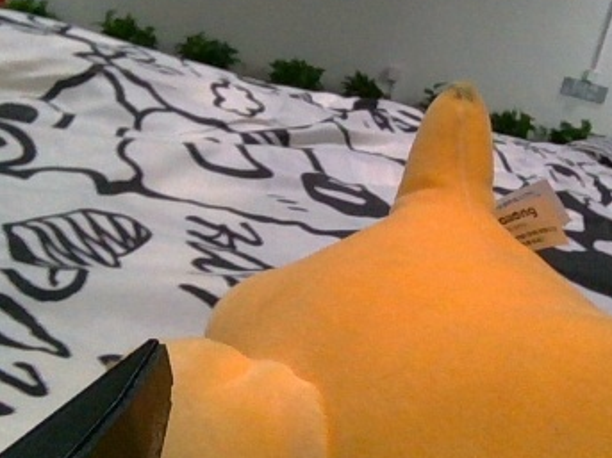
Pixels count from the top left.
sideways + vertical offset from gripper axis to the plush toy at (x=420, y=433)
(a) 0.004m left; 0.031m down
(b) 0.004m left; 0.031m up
a
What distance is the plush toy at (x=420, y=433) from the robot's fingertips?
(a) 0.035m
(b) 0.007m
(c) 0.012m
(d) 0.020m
a
